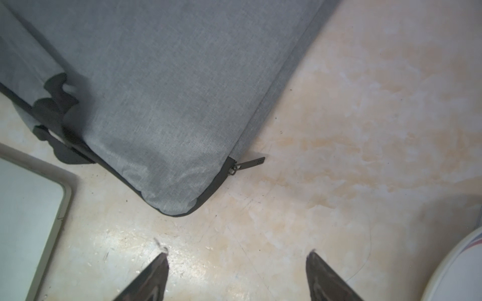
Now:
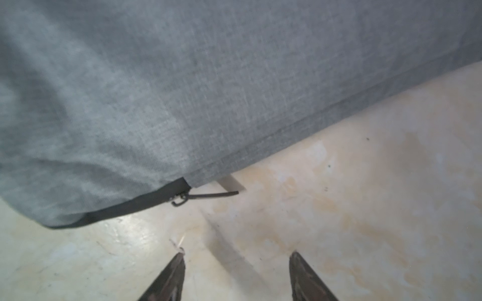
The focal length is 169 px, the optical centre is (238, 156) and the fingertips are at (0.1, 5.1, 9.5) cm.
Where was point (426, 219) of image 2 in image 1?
[356, 114]
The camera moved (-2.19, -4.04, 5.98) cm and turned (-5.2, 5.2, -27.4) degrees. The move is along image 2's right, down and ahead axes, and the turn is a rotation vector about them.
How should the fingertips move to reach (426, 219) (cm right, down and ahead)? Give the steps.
Same point in image 1: (356, 114)
Lens distortion: small
Without the rotation = (356, 114) rotated by (5.2, -5.2, 27.4) degrees = (345, 154)
Parallax in x = 345 - 426 = -81 px
Pixels from centre = 345 - 238 = 107 px
Depth = (focal length × move right - pixels from centre × move ahead) / parallax = (169 × (-2.19) - 107 × 5.98) / (-81) = (-370.11 - 639.86) / (-81) = -1009.97 / (-81) = 12.5 cm
Right of the camera ≈ 14.0 cm
Down from the camera ≈ 4.3 cm
From the fingertips = (right, down, depth) - fingertips = (14.0, 4.3, 12.5) - (0.1, 5.1, 9.5) = (13.9, -0.8, 3.0) cm
If I closed now, would that point be between the fingertips? no
